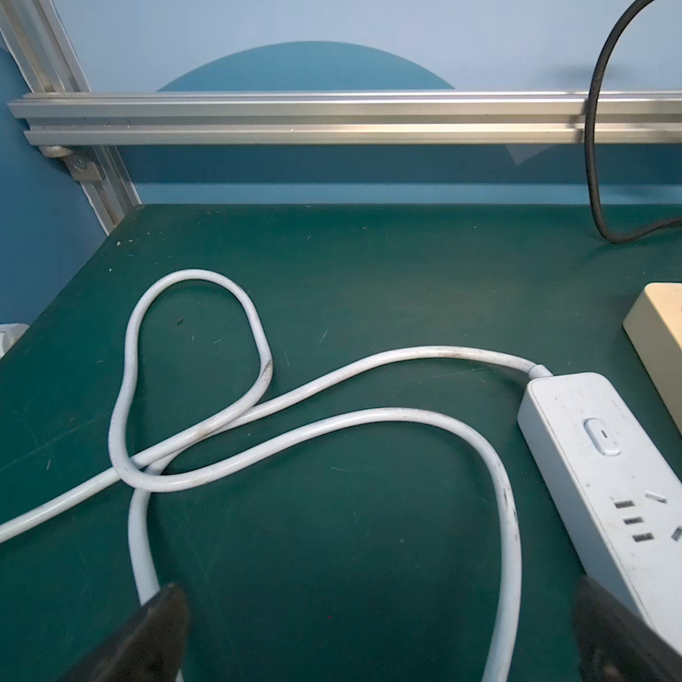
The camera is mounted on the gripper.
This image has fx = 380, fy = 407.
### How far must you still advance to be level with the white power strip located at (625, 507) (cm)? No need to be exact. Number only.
5

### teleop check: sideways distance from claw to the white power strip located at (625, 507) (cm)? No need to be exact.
10 right

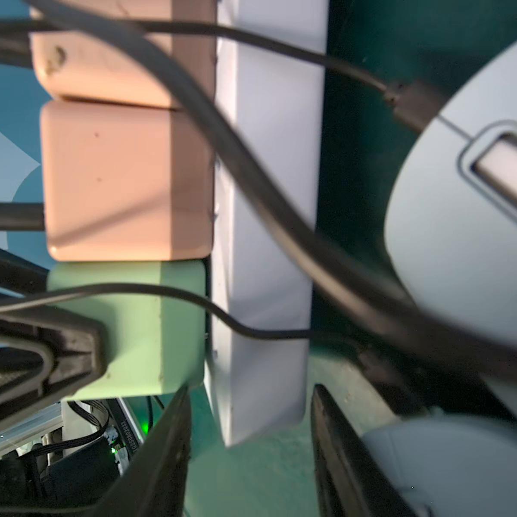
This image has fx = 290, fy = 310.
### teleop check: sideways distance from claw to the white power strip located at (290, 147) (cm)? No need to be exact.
1 right

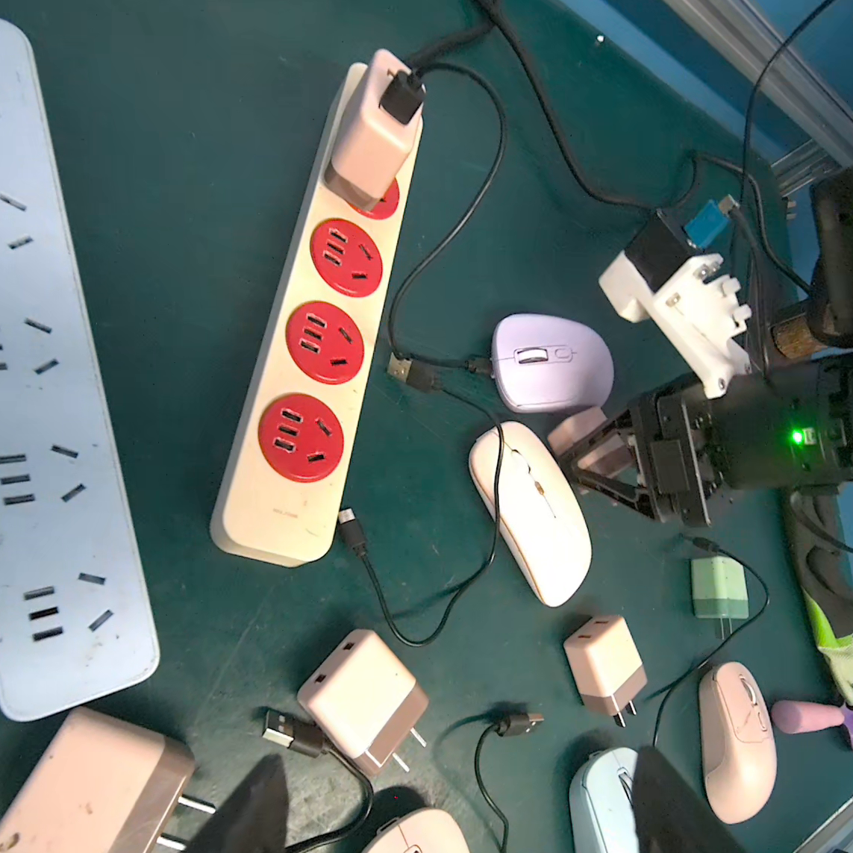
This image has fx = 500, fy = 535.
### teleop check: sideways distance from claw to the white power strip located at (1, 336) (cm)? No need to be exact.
15 left

